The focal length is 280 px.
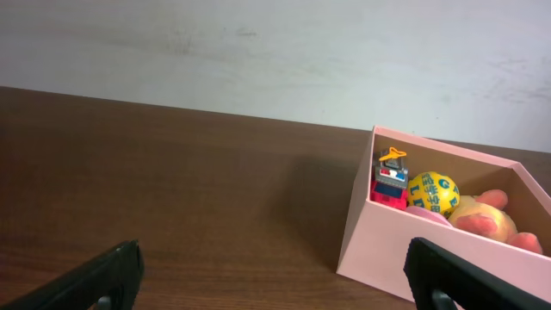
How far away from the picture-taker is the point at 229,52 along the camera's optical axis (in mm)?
560

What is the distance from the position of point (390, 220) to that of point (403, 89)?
17.74 inches

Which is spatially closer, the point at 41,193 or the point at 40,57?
the point at 41,193

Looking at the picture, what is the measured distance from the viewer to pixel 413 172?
409 millimetres

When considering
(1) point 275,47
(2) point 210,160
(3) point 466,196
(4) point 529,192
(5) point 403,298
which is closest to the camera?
(5) point 403,298

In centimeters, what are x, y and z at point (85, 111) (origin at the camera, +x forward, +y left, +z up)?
(53.4, 36.9, 8.5)

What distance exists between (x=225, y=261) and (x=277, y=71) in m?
0.411

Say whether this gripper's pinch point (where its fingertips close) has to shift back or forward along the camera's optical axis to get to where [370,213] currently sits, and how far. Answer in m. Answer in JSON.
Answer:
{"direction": "forward", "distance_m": 0.151}

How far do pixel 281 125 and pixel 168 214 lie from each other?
0.334 m

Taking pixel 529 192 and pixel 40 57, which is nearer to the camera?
pixel 529 192

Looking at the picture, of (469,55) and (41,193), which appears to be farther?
(469,55)

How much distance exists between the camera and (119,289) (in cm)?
8.2

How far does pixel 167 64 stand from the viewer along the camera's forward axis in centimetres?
56.9

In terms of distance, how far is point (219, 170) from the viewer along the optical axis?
0.429m

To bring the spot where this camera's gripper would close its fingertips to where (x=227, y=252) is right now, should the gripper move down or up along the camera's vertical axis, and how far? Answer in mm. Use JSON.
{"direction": "down", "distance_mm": 70}

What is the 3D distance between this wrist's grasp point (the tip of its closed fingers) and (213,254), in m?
0.221

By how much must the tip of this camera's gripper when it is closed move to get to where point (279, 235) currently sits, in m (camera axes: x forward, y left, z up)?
(0.235, -0.004, -0.061)

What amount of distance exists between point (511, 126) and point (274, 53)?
585 millimetres

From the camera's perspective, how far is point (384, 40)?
55.4 centimetres

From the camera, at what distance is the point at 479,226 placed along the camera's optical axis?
293 mm

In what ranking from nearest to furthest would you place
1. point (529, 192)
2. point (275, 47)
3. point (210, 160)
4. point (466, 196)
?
1. point (529, 192)
2. point (466, 196)
3. point (210, 160)
4. point (275, 47)

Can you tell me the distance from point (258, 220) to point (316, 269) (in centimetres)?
9.3

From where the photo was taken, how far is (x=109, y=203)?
336mm

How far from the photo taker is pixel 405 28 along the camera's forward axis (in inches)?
21.35

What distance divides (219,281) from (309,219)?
141 mm

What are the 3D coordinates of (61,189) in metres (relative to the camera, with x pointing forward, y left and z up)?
(0.346, 0.270, -0.042)

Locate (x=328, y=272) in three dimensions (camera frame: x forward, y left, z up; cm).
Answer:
(29.5, -5.4, -12.4)
